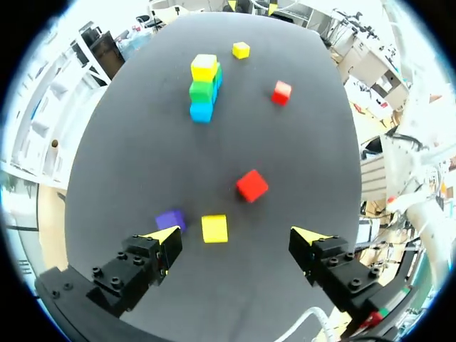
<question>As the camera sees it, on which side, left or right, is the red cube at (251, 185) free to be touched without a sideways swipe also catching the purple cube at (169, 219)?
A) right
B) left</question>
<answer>A) right</answer>
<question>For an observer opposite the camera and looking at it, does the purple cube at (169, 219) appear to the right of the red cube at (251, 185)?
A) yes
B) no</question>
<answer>A) yes</answer>
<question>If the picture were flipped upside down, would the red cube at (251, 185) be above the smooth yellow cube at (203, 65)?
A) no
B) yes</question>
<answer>B) yes</answer>
